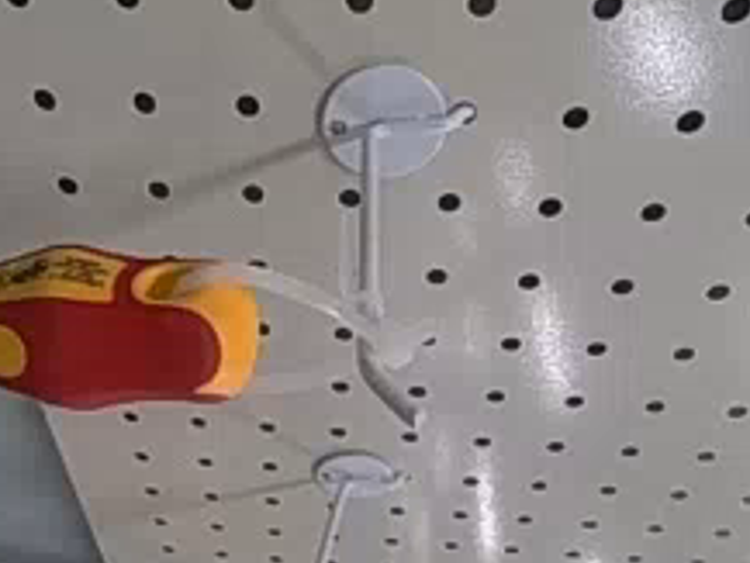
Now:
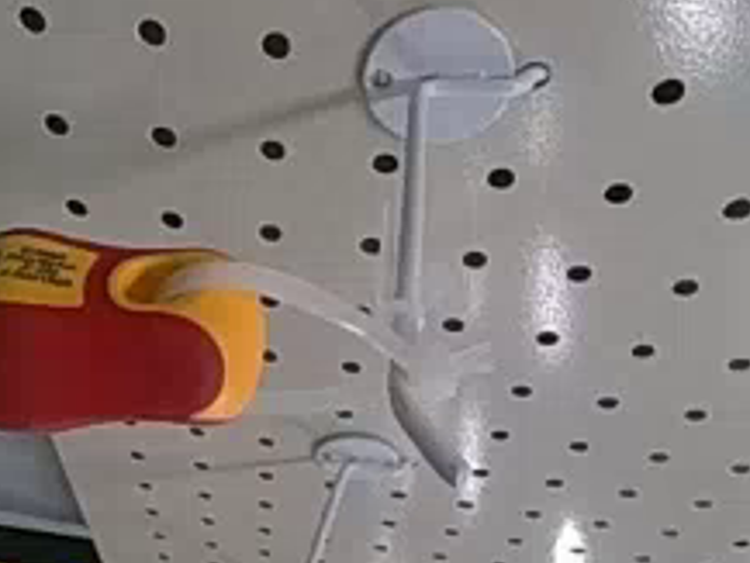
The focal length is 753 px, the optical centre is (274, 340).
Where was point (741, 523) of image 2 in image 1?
[717, 512]
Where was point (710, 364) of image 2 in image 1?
[658, 356]
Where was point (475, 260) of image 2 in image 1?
[437, 277]
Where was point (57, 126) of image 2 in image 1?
[68, 186]
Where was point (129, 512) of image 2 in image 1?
[147, 552]
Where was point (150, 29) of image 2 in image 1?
[142, 100]
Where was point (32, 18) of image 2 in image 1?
[45, 99]
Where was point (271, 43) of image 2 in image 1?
[243, 104]
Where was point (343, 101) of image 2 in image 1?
[308, 148]
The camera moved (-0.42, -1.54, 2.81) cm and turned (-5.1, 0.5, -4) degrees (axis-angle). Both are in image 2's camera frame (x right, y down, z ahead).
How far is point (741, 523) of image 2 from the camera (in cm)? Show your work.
In image 1: (717, 512)
Lens distortion: small
Corrected for the turn = (717, 512) rotated by (5.1, -0.5, 4) degrees = (690, 471)
Parallax in y = 471 - 523 = -52 px
Pixels from centre = 471 - 340 = 131 px
Depth = (focal length * move down - pixels from centre * move ahead) / parallax = (753 * (-1.54) - 131 * 2.81) / (-52) = (-1159.62 - 368.11) / (-52) = -1527.73 / (-52) = 29.4 cm
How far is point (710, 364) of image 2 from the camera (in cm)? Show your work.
In image 1: (658, 356)
Lens distortion: small
Corrected for the turn = (658, 356) rotated by (5.1, -0.5, 4) degrees = (650, 315)
Parallax in x = 650 - 710 = -60 px
Pixels from centre = 650 - 274 = 376 px
Depth = (focal length * move right - pixels from centre * move ahead) / parallax = (753 * (-0.42) - 376 * 2.81) / (-60) = (-316.26 - 1056.56) / (-60) = -1372.82 / (-60) = 22.9 cm
